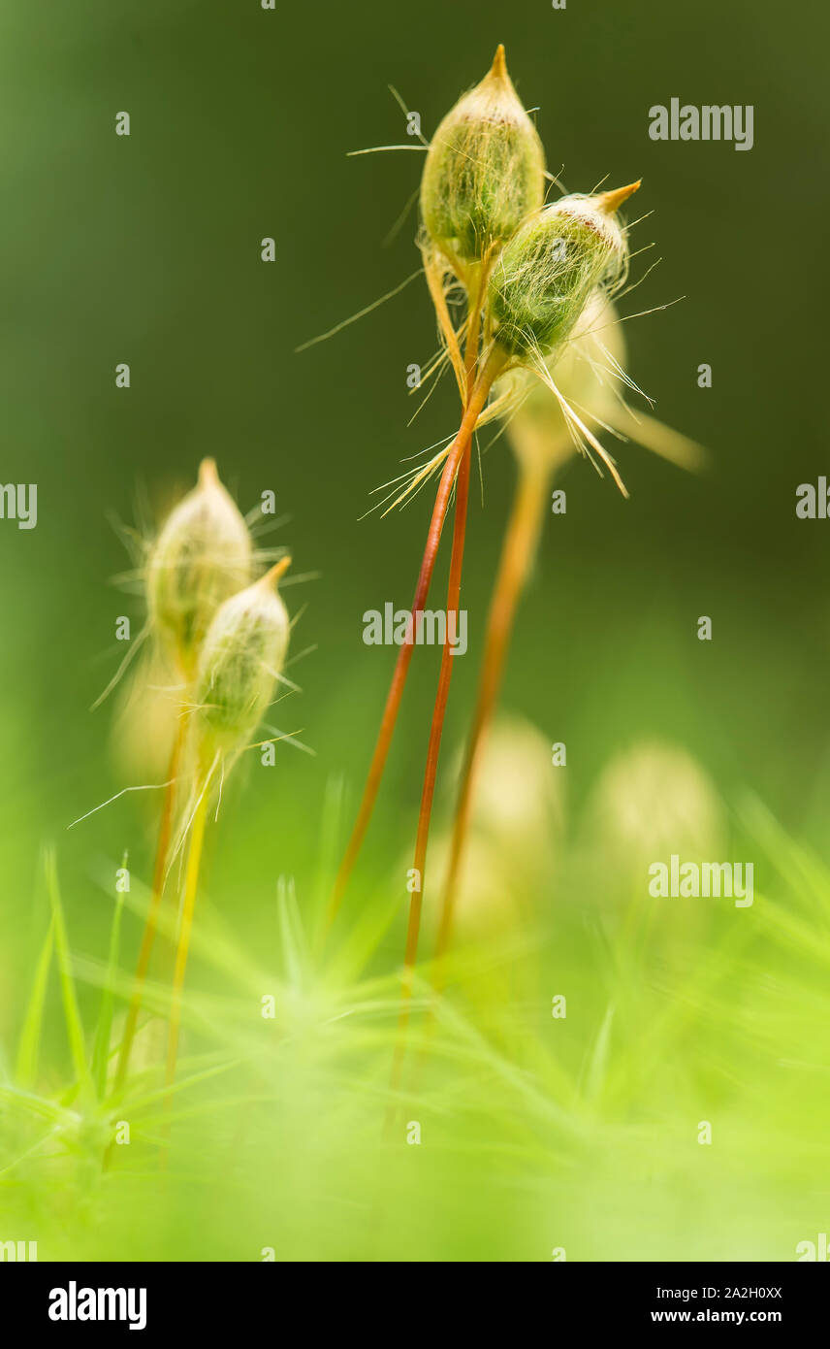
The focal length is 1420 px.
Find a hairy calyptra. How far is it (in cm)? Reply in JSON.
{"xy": [196, 564], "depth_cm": 4.8}
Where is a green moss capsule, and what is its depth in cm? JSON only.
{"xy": [483, 170], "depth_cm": 4.4}
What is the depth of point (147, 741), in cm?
6.4
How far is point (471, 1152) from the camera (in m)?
0.048
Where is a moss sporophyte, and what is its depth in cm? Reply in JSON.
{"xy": [497, 378], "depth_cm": 4.5}
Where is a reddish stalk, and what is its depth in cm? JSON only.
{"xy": [430, 764], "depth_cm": 4.4}
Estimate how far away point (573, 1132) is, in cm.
4.7
